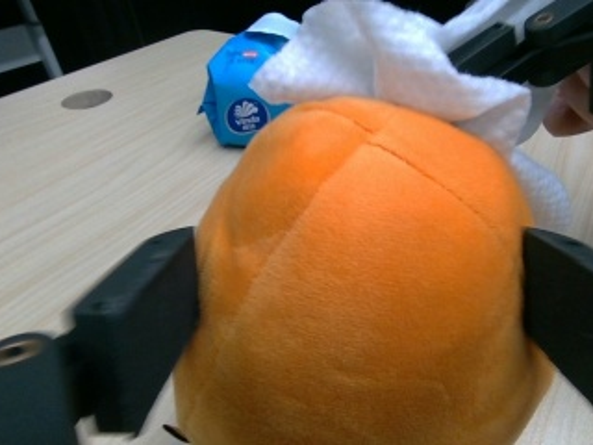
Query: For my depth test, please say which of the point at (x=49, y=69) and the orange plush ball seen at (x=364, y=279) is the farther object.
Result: The point at (x=49, y=69).
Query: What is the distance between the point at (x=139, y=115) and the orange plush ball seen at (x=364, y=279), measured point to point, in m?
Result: 0.380 meters.
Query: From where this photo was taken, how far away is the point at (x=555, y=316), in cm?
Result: 7.8 centimeters.
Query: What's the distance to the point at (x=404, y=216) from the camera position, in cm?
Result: 7.7 centimeters.
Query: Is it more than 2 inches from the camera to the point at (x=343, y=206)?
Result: Yes.
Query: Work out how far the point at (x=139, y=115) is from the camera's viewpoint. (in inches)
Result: 15.7 inches.
